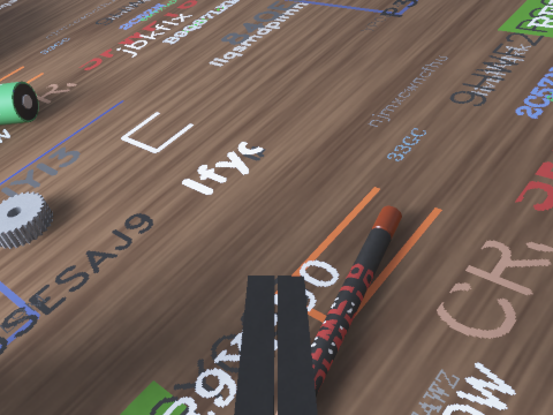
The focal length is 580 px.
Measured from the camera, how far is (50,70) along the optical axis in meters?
0.429

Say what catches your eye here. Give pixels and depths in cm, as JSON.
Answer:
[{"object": "pen", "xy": [351, 293], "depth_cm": 20.5}, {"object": "gear", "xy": [19, 220], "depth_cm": 27.6}]

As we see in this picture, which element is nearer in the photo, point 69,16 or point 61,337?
point 61,337

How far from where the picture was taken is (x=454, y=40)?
340 millimetres

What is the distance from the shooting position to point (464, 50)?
330 millimetres

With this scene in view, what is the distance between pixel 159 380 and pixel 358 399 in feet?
0.232

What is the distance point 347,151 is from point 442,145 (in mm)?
45

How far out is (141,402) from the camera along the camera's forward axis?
199 millimetres

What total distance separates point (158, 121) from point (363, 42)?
0.449 ft

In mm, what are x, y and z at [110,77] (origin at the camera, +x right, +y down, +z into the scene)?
(-116, -90, 399)

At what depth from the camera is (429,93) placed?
0.998 ft

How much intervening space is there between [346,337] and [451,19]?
24.2 cm

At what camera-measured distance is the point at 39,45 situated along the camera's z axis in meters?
0.472

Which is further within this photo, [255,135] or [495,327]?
[255,135]

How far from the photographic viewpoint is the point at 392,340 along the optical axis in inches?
7.78

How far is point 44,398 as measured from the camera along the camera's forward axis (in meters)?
0.209

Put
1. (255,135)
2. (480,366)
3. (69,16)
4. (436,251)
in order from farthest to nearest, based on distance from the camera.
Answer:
(69,16) > (255,135) > (436,251) > (480,366)

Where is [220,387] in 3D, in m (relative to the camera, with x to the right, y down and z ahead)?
(-0.019, 0.062, 0.197)
